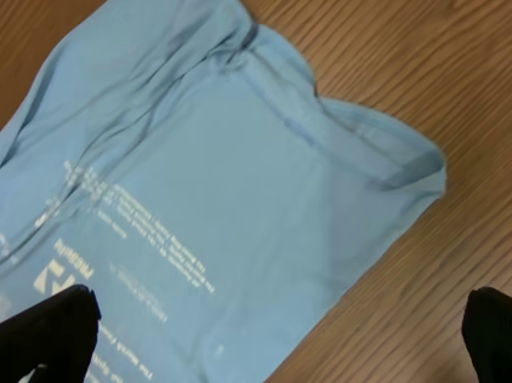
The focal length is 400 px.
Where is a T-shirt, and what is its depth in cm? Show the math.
Position in the image: (204, 190)
Opposite edges: (5, 127), (287, 355)
Size in the image = √((287 - 5)² + (355 - 127)²) = 363 px
Real size ≈ 40.2 cm
Distance = focal length × real size / size in the image = 400 × 40.2 / 363 = 44.3 cm
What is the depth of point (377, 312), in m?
0.383
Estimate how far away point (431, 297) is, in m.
0.374
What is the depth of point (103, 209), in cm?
43.1
